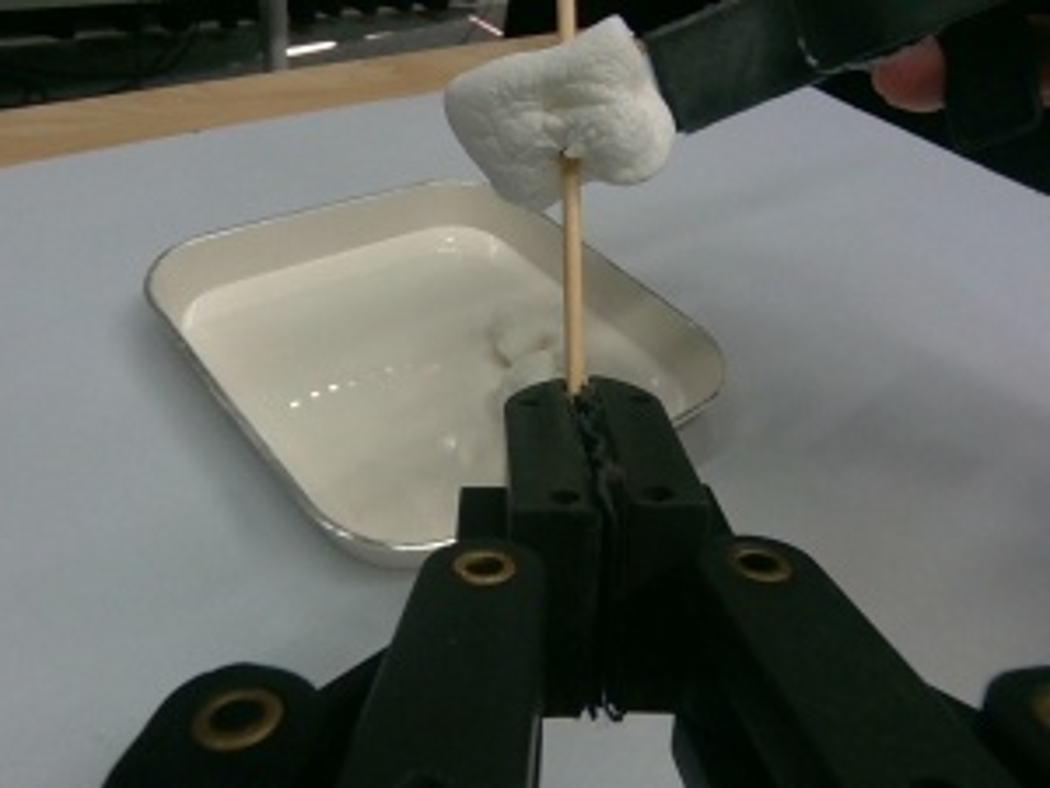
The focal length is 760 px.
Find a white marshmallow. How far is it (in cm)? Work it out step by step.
Position in the image: (558, 106)
Opposite edges: (472, 157), (656, 87)
Size in pixels = √((656 − 472)² + (157 − 87)²) = 197 px
Actual size ≈ 4.1 cm
Depth = focal length × actual size ÷ size in pixels = 760 × 4.1 ÷ 197 = 15.8 cm
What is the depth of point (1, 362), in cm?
23.2
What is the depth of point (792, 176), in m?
0.42
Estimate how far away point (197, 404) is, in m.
0.23
